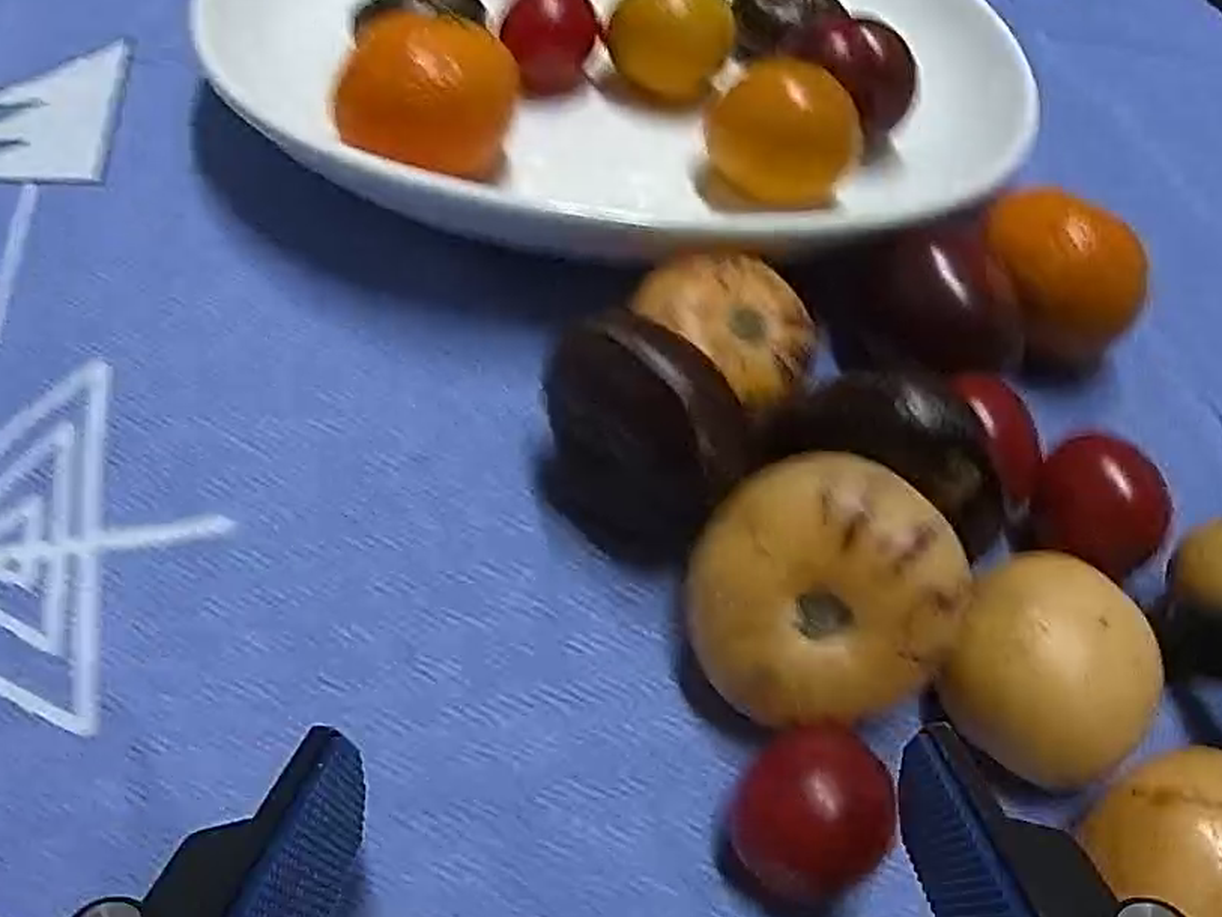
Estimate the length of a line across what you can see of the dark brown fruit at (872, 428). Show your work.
Real span ≈ 4.0 cm
Edges: (800, 394), (1001, 490)
Span in pixels = √((1001 - 800)² + (490 - 394)²) = 223 px
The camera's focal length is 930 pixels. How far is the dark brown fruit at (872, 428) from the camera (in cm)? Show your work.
Distance = focal length × real span / span in pixels = 930 × 4.0 / 223 = 16.7 cm
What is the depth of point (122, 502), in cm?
16.7
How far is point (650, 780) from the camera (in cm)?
15.2
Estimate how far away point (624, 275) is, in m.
0.219
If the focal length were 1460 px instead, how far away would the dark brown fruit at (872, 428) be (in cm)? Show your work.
Distance = focal length × real span / span in pixels = 1460 × 4.0 / 223 = 26.2 cm
